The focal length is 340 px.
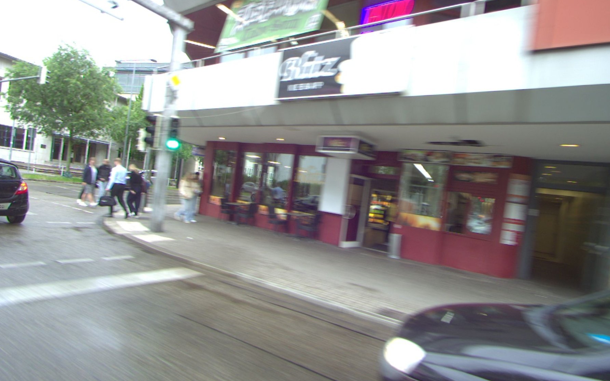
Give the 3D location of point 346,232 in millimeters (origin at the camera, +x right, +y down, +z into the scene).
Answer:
(1237, 1219, 10031)

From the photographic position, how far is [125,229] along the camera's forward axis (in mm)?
9116

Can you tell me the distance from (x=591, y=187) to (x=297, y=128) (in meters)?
6.82

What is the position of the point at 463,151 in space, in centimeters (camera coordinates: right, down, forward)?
(395, -92, 843)

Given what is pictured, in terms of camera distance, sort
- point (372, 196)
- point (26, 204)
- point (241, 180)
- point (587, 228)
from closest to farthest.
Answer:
point (26, 204) < point (587, 228) < point (241, 180) < point (372, 196)

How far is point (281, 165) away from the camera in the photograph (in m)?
19.2

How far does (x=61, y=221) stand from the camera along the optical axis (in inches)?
363

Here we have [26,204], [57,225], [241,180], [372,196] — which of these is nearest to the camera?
[26,204]

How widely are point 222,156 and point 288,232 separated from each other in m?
4.95

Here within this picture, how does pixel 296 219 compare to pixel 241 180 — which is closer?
pixel 296 219

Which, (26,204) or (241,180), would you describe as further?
(241,180)

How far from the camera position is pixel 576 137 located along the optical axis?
5705 millimetres

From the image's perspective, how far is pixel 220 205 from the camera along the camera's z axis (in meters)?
13.4

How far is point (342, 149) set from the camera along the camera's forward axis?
310 inches

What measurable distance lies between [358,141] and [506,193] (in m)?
3.78

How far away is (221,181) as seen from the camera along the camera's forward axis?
14.0 metres

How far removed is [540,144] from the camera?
256 inches

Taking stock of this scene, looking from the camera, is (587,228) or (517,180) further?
(587,228)

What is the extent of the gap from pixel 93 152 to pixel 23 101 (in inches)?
892

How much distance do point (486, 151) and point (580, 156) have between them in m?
1.72

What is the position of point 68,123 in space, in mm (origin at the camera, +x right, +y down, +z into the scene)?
(-16086, -4369, 22859)

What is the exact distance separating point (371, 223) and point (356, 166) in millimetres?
7707

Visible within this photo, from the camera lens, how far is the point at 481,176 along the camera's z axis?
8409 mm
